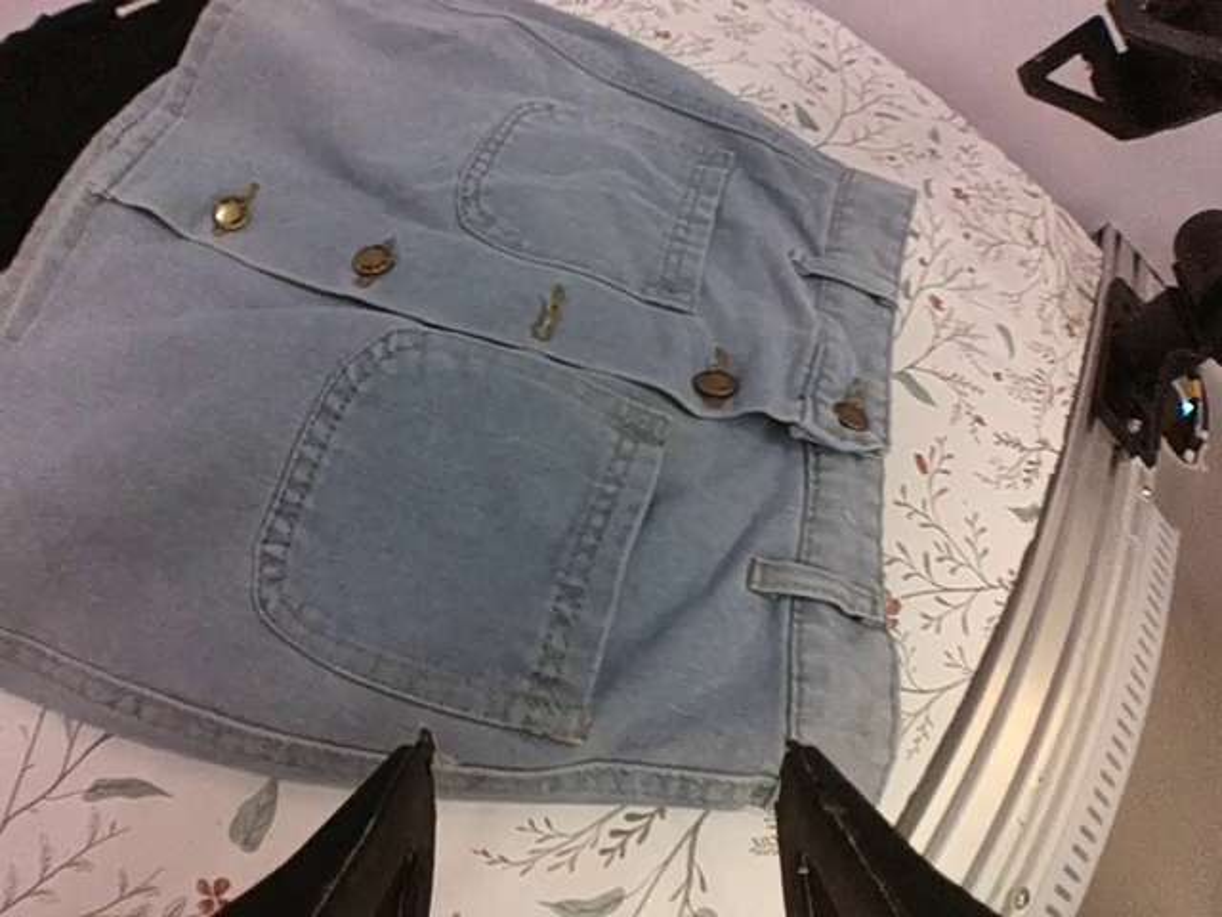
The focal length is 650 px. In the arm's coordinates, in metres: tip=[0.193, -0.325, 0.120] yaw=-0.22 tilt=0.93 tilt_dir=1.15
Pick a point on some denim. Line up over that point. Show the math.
Denim: pixel (325, 514)
Where the gripper would land: (524, 763)
Gap right in the image ≈ -0.069 m
Gap up in the image ≈ 0.076 m
Image right, in the arm's axes = (cos(yaw), sin(yaw)) = (cos(-0.22), sin(-0.22)) = (0.976, -0.218)
Image up, in the arm's axes = (-sin(yaw), cos(yaw)) = (0.218, 0.976)
Move = gap right × image right + gap up × image up = -0.069 × (0.976, -0.218) + 0.076 × (0.218, 0.976) = (-0.051, 0.089) m
Goal = tip + move = (0.193, -0.325) + (-0.051, 0.089) = (0.142, -0.236) m
Distance to move = √((-0.051)² + 0.089²) = 0.103 m
Lined up before moving (within 0.02 m)? 0.103 ≥ 0.02, so no
